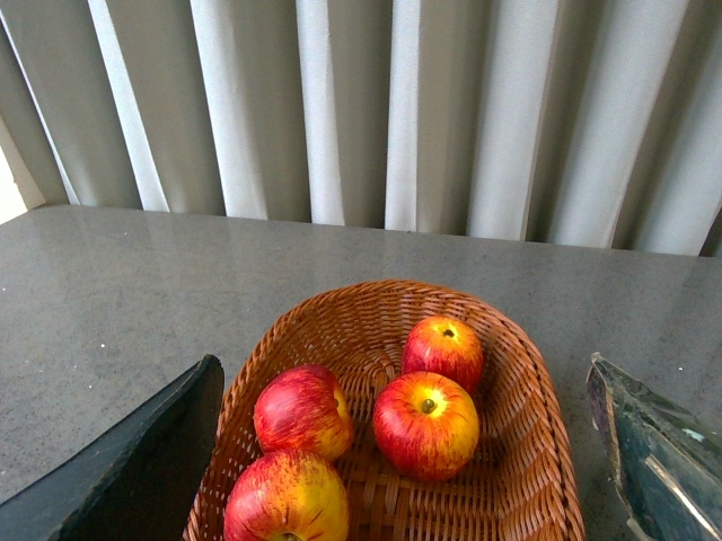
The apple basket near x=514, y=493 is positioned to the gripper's right.
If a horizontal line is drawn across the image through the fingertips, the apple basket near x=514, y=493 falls below it.
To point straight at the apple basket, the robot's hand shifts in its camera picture down.
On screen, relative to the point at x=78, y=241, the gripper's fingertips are lower.
